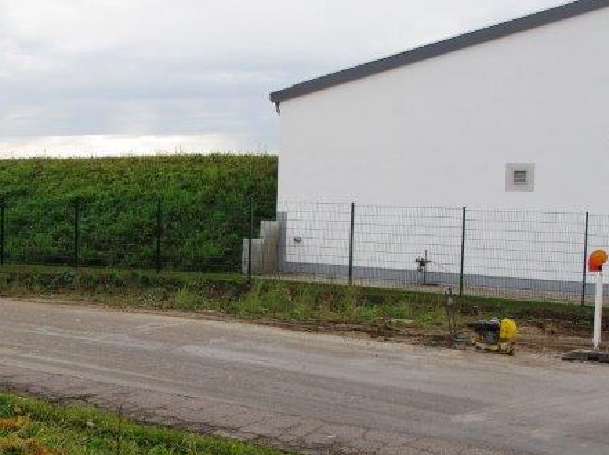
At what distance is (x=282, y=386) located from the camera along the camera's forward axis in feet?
30.6

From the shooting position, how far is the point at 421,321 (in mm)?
14852

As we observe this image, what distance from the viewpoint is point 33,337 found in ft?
40.0

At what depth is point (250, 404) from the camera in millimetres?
8362

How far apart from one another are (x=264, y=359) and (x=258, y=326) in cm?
318

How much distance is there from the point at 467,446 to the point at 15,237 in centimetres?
2028

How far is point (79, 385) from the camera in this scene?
8977 millimetres

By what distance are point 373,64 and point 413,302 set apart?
6806 mm

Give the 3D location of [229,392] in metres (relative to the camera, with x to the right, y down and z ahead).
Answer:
(-0.77, 1.71, 8.92)

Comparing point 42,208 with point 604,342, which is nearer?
point 604,342

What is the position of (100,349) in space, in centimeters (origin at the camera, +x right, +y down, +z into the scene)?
(-271, 162, 1130)

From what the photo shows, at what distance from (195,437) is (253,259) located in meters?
13.5

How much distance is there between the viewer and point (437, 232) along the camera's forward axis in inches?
773

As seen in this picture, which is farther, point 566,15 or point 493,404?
point 566,15

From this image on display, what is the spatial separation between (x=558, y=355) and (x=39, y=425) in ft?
25.5

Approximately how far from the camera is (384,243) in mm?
20107

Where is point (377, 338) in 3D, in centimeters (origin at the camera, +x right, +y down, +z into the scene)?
(110, 169, 1333)

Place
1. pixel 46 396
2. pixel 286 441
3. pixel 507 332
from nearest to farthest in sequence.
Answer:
pixel 286 441
pixel 46 396
pixel 507 332

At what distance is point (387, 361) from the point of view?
36.8 ft

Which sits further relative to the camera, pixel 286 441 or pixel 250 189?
pixel 250 189

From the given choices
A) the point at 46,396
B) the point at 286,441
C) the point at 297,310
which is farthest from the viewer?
the point at 297,310

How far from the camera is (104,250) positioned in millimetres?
23237

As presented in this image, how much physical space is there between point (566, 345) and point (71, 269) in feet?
37.8
